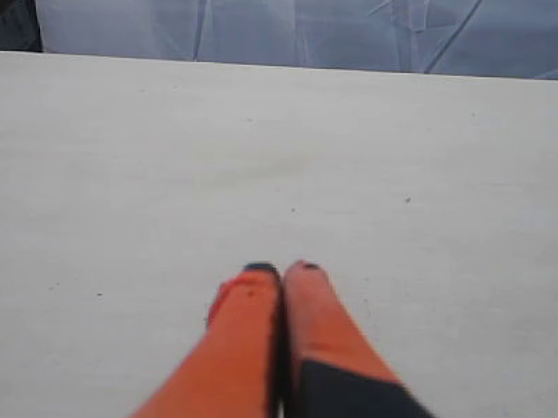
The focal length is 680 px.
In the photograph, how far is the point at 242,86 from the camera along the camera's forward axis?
64.9 centimetres

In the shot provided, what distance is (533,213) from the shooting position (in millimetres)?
490

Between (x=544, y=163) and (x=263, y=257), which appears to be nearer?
(x=263, y=257)

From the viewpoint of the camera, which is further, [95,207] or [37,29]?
[37,29]

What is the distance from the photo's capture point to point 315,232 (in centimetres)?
46.3

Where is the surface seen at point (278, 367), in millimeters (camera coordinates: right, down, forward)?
(0, 24, 106)

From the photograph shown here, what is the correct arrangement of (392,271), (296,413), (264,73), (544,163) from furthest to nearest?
(264,73)
(544,163)
(392,271)
(296,413)

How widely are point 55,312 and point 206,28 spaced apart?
1.621 ft

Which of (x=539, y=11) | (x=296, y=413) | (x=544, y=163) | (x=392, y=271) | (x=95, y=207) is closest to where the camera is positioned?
(x=296, y=413)

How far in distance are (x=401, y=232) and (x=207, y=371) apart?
15.50 inches

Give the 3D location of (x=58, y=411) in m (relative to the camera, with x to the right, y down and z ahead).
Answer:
(-0.106, 0.096, 0.343)

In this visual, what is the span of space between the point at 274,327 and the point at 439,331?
1.032 feet

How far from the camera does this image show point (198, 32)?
80.5cm

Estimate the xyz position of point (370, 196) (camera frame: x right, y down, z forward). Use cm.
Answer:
(6.7, -0.9, 50.0)

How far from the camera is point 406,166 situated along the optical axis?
1.760 feet

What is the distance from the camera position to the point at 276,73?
676mm

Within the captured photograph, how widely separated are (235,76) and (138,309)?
12.96 inches

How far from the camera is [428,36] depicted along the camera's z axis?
2.626 feet

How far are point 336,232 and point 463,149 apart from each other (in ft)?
0.538

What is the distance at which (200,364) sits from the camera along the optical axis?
85 mm

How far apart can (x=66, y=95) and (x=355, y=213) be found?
0.304 m

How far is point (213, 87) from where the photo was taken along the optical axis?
0.644 m

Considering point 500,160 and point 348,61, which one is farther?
point 348,61
